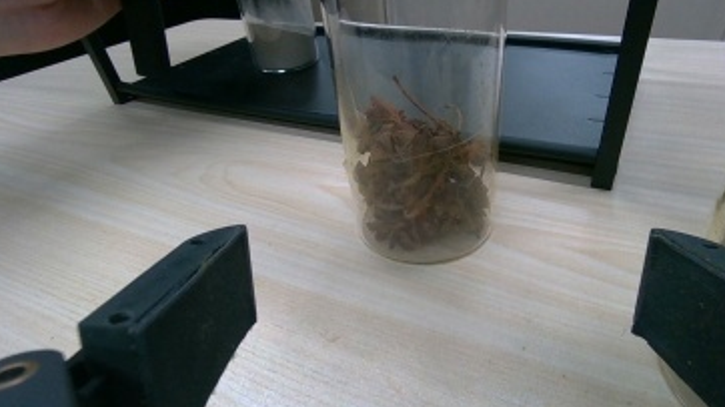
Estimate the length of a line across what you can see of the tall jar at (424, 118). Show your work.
Real span ≈ 6.0 cm
Edges: (341, 118), (497, 118)
Apparent span = 497 - 341 = 156 px
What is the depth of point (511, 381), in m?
0.14
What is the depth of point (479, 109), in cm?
15.9
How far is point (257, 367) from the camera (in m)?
0.15
